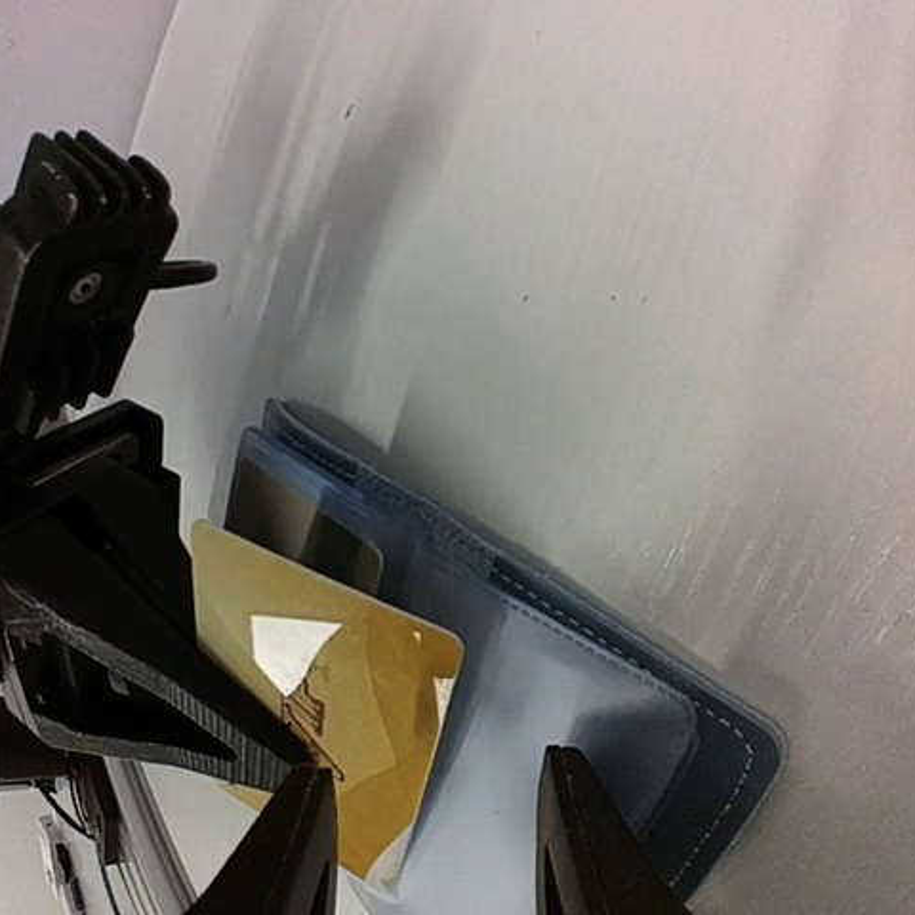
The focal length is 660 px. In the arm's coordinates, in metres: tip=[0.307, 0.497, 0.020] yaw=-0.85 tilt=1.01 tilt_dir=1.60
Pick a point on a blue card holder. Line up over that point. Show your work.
Blue card holder: at (687, 757)
Going straight down, the gripper lands at: (515, 760)
Offset right in the image ≈ 0.034 m
Offset up in the image ≈ 0.008 m
Image right, in the arm's axes = (cos(yaw), sin(yaw)) = (cos(-0.85), sin(-0.85)) = (0.660, -0.751)
Image up, in the arm's axes = (-sin(yaw), cos(yaw)) = (0.751, 0.660)
Move = offset right * image right + offset up * image up = 0.034 * (0.660, -0.751) + 0.008 * (0.751, 0.660) = (0.028, -0.020) m
New position = tip + move = (0.307, 0.497) + (0.028, -0.020) = (0.335, 0.477) m
Distance to move = sqrt(0.028^2 + (-0.020)^2) = 0.034 m
Lined up before the move (within 0.02 m)? 0.034 >= 0.02, so no
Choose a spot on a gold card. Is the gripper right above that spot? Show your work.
Gold card: at (355, 671)
Going straight down, the gripper lands at: (515, 760)
Offset right in the image ≈ -0.022 m
Offset up in the image ≈ 0.016 m
Image right, in the arm's axes = (cos(yaw), sin(yaw)) = (cos(-0.85), sin(-0.85)) = (0.660, -0.751)
Image up, in the arm's axes = (-sin(yaw), cos(yaw)) = (0.751, 0.660)
Move = offset right * image right + offset up * image up = -0.022 * (0.660, -0.751) + 0.016 * (0.751, 0.660) = (-0.003, 0.027) m
New position = tip + move = (0.307, 0.497) + (-0.003, 0.027) = (0.304, 0.524) m
Distance to move = sqrt((-0.003)^2 + 0.027^2) = 0.027 m
Lined up (within 0.02 m)? 0.027 >= 0.02, so no
